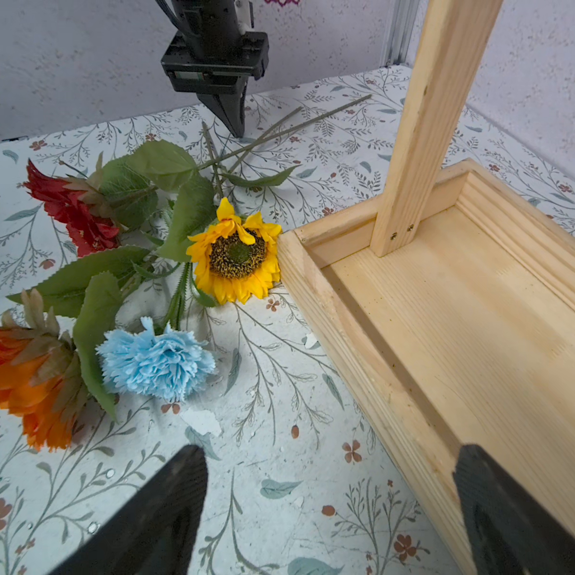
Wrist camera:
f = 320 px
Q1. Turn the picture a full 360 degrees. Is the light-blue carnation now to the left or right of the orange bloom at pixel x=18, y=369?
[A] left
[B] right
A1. [B]

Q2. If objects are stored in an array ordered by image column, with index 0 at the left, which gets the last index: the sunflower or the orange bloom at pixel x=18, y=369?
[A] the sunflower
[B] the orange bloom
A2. [A]

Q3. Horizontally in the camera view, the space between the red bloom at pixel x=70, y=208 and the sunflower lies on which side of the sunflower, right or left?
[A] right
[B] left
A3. [B]

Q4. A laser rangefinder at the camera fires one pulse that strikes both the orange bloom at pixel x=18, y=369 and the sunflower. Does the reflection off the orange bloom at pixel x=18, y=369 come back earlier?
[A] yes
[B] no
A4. [A]

